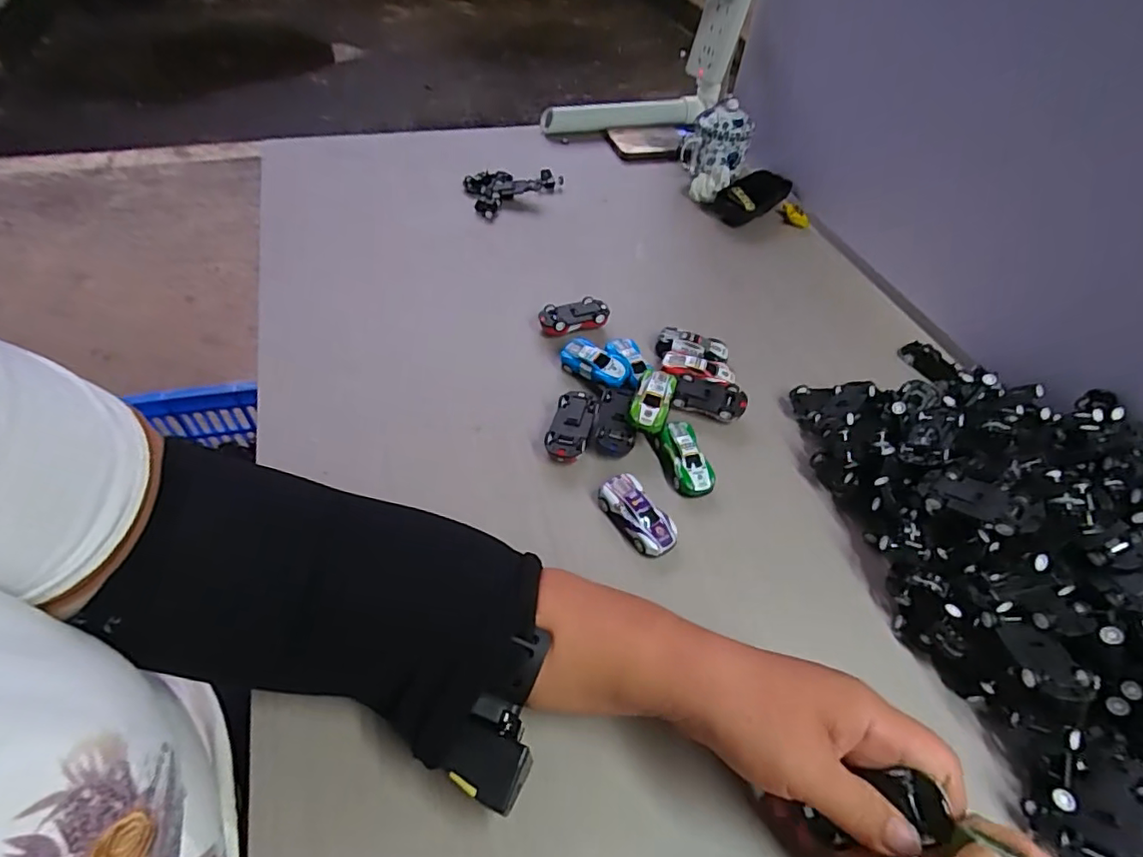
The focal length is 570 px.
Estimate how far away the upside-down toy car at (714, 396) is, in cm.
47.7
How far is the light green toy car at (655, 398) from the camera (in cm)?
45.2
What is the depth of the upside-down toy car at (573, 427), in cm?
44.9
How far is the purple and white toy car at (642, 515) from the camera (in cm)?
40.1
